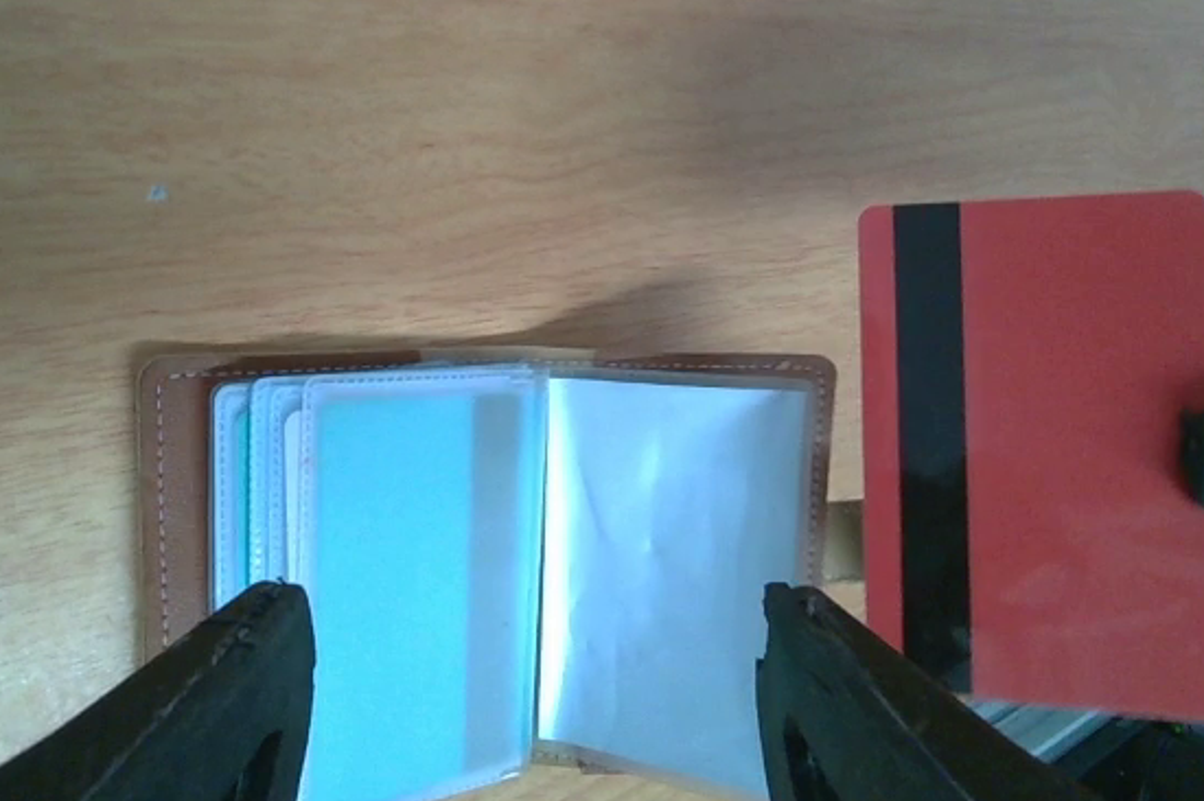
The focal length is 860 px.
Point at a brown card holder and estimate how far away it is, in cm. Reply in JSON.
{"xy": [178, 384], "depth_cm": 16.4}
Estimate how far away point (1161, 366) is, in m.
0.136
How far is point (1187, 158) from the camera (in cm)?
38.4
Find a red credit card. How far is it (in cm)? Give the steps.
Location: (1045, 559)
Endpoints: (1030, 200), (1051, 705)
Apparent size = √((1051 - 1030)² + (705 - 200)²) = 505 px
Physical size ≈ 8.4 cm
Distance = focal length × physical size / apparent size = 860 × 8.4 / 505 = 14.3 cm
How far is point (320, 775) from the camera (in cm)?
16.9
